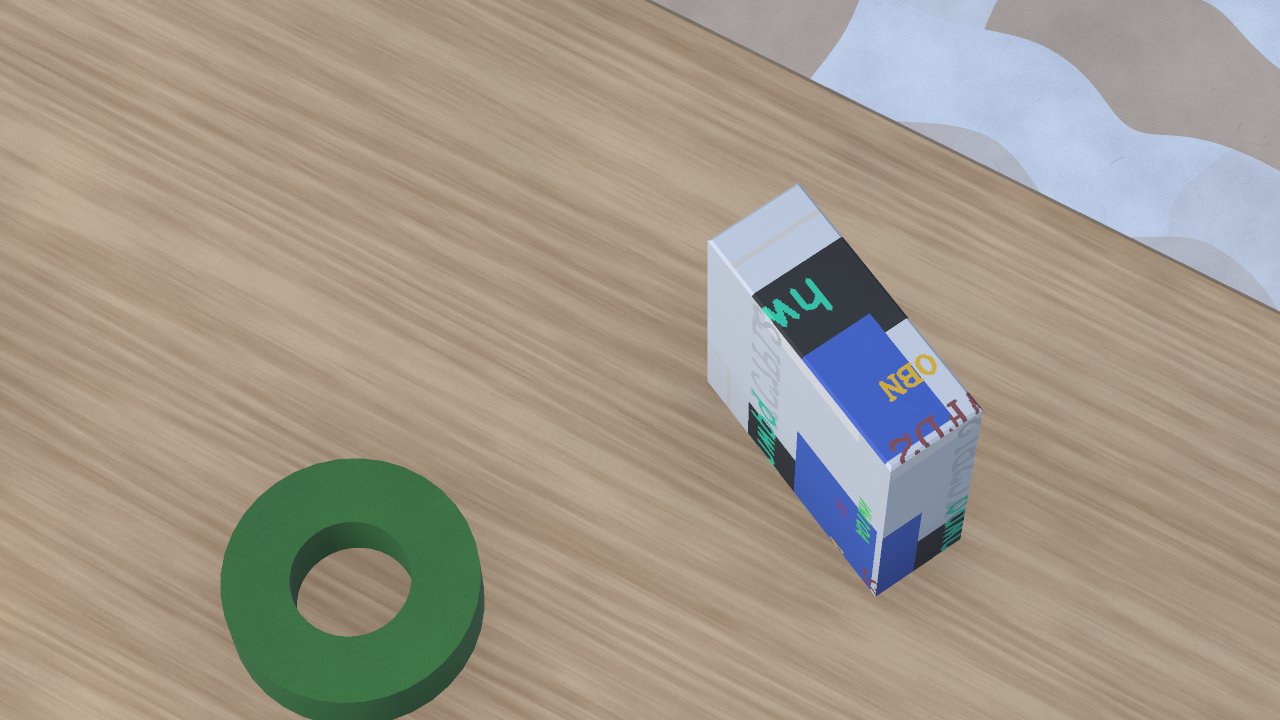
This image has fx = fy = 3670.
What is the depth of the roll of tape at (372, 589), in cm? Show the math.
Real span ≈ 6.9 cm
Edges: (221, 589), (483, 589)
Apparent span = 483 − 221 = 262 px
Depth = focal length × real span ÷ apparent span = 3670 × 6.9 ÷ 262 = 96.7 cm
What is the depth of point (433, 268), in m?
1.02
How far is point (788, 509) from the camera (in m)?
0.99
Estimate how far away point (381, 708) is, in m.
0.95
